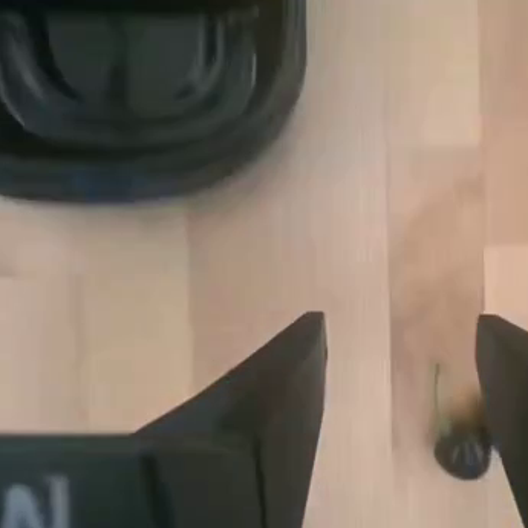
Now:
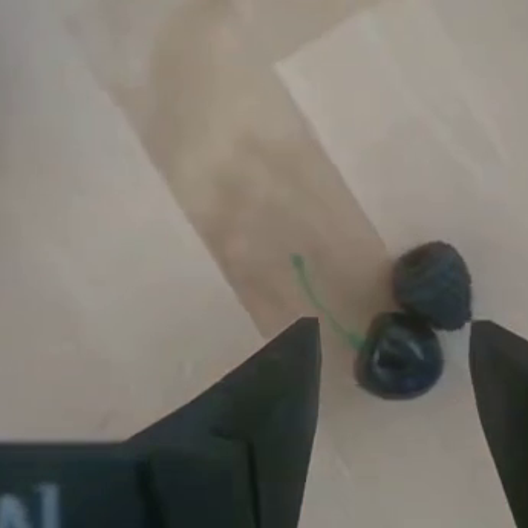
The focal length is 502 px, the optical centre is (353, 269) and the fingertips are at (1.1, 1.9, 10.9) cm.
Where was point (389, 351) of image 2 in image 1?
[465, 450]
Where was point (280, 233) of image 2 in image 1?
[436, 344]
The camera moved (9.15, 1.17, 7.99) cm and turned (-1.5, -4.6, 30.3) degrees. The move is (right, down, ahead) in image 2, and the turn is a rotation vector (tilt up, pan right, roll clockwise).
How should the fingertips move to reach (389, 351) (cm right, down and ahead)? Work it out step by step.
In image 1: (465, 450)
Lens distortion: small
Without the rotation = (465, 450) rotated by (1.5, 4.6, -30.3) degrees = (580, 348)
Disparity in x = 580 - 389 = 191 px
Pixels from centre = 580 - 353 = 227 px
Depth = (focal length × move right - pixels from centre × move ahead) / disparity = (502 × 9.15 - 227 × 7.99) / 191 = (4593.3 - 1813.73) / 191 = 2779.57 / 191 = 14.6 cm
Right of the camera = (x - centre x) × depth / focal length = (389 - 353) × 14.6 / 502 = 1.0 cm
Down from the camera = (y - centre y) × depth / focal length = (351 - 269) × 14.6 / 502 = 2.4 cm
Offset = (right, down, depth) - fingertips = (1.0, 2.4, 14.6) - (1.1, 1.9, 10.9) = (-0.1, 0.5, 3.7) cm
Would closing now pinch that exact spot? no
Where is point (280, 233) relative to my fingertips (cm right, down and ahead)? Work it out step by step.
In image 1: (436, 344)
Lens distortion: small
Without the rotation = (436, 344) rotated by (1.5, 4.6, -30.3) degrees = (500, 269)
Disparity in x = 500 - 280 = 220 px
Pixels from centre = 500 - 353 = 147 px
Depth = (focal length × move right - pixels from centre × move ahead) / disparity = (502 × 9.15 - 147 × 7.99) / 220 = (4593.3 - 1174.53) / 220 = 3418.77 / 220 = 15.5 cm
Right of the camera = (x - centre x) × depth / focal length = (280 - 353) × 15.5 / 502 = -2.3 cm
Down from the camera = (y - centre y) × depth / focal length = (233 - 269) × 15.5 / 502 = -1.1 cm
Offset = (right, down, depth) - fingertips = (-2.3, -1.1, 15.5) - (1.1, 1.9, 10.9) = (-3.4, -3.0, 4.6) cm
Would closing now pinch that exact spot? no
